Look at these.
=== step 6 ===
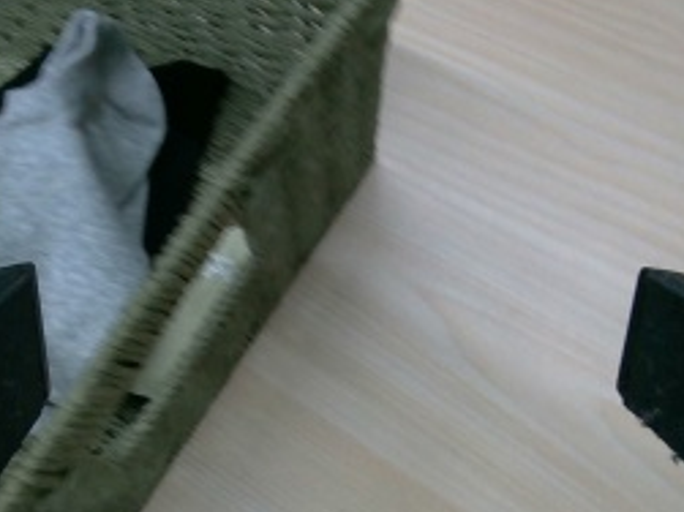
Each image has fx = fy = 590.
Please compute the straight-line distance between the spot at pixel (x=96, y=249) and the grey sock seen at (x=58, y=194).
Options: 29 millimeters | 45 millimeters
29 millimeters
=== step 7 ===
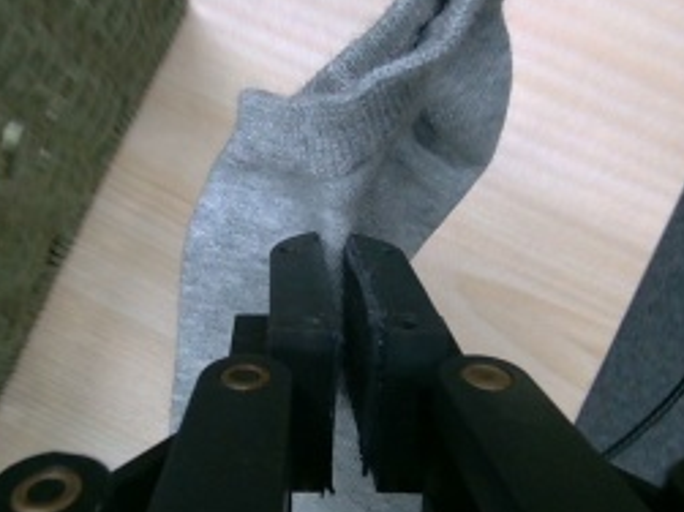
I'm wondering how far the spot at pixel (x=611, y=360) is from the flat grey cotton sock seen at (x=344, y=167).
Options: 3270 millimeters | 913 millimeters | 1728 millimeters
913 millimeters
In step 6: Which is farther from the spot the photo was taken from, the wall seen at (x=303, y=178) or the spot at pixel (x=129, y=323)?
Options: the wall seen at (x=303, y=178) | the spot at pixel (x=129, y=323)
the wall seen at (x=303, y=178)
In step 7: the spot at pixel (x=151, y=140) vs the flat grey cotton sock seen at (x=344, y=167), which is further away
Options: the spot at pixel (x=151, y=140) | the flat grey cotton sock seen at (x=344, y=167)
the spot at pixel (x=151, y=140)
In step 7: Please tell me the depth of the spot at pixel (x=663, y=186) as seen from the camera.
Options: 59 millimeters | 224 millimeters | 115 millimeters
224 millimeters
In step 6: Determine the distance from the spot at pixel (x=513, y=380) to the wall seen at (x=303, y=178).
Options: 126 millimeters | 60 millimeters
126 millimeters
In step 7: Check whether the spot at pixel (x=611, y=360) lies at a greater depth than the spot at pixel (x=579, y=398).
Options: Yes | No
Yes
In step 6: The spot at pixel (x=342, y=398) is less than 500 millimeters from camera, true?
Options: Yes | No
Yes
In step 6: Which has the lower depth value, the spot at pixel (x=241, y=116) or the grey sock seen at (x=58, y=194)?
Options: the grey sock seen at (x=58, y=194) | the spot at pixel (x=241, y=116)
the grey sock seen at (x=58, y=194)
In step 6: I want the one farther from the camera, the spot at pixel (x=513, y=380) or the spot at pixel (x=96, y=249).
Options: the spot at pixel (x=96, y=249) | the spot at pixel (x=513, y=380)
the spot at pixel (x=513, y=380)
